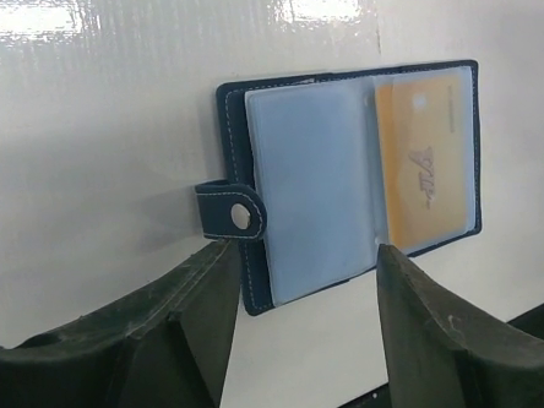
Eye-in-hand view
Turn this picture through a half turn: is the gold card @ (420, 113) then on the right or left of it? left
Suppose the gold card @ (420, 113) and a cup placed at the exact middle of the image trade positions. Which way does the cup travel, left or right? right
